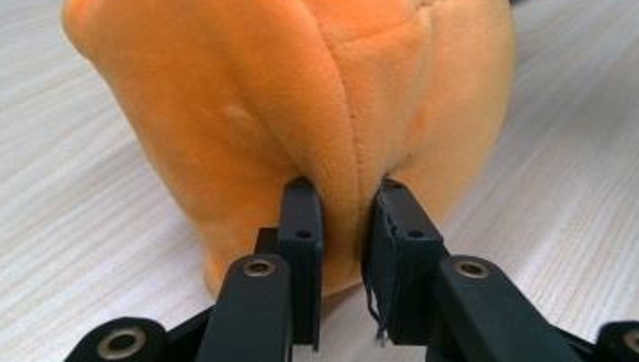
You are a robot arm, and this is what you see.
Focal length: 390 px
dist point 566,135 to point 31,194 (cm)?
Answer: I get 26.0 cm.
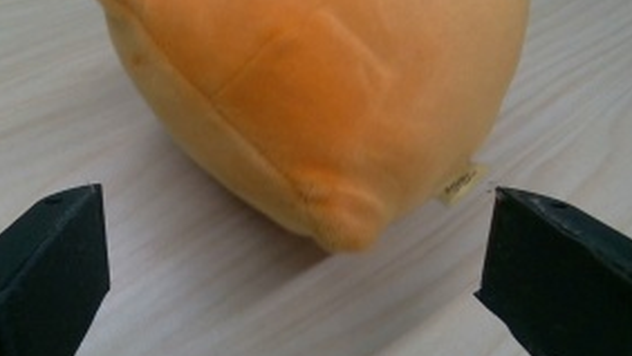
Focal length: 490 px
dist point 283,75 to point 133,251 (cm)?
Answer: I get 9.8 cm.
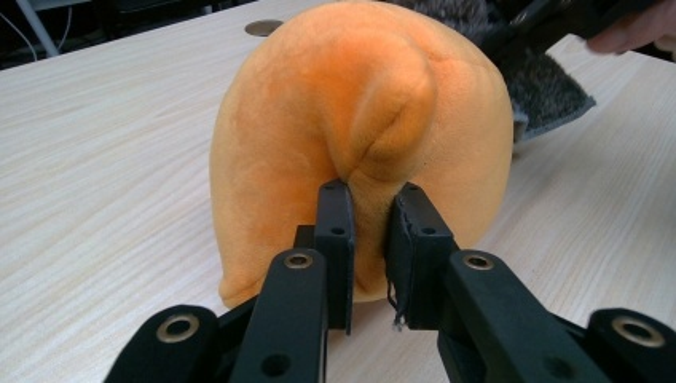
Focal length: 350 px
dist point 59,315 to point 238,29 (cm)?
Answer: I get 33.8 cm.
